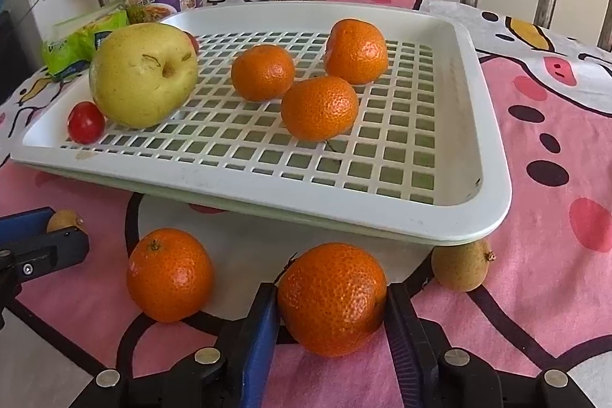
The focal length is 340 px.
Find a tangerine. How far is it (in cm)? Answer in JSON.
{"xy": [334, 297], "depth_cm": 10.2}
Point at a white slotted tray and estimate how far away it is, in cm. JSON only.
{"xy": [483, 122], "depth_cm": 15.3}
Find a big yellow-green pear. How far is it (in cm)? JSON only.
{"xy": [142, 73], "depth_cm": 15.9}
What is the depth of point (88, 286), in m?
0.136
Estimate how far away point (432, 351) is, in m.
0.080
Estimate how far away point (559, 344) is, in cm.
11.2
